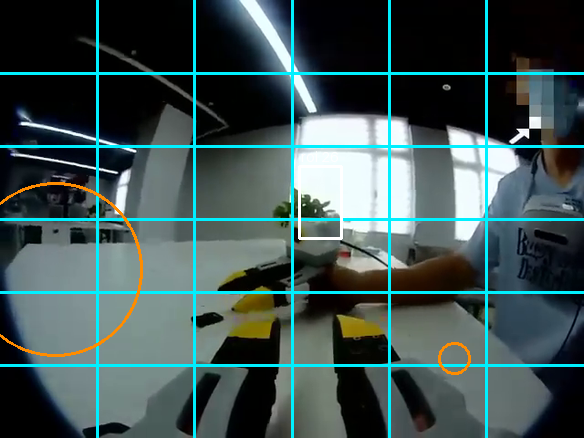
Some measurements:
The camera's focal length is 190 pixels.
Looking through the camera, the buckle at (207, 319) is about 0.20 meters away.
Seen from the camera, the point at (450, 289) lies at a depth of 0.26 meters.
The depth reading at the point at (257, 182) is 2.54 meters.
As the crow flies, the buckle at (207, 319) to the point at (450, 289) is 0.40 meters.
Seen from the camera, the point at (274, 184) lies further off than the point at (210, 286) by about 2.14 meters.
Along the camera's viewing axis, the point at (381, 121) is 2.08 meters out.
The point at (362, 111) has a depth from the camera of 2.12 meters.
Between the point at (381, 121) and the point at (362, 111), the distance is 0.29 meters.
